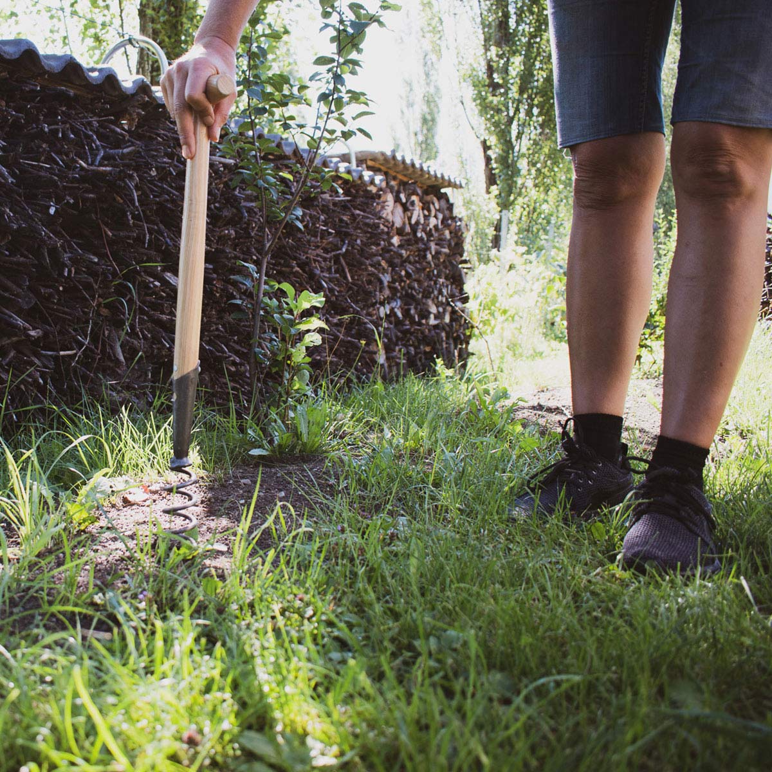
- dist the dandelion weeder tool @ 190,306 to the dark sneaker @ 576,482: 0.6 m
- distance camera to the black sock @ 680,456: 1.3 m
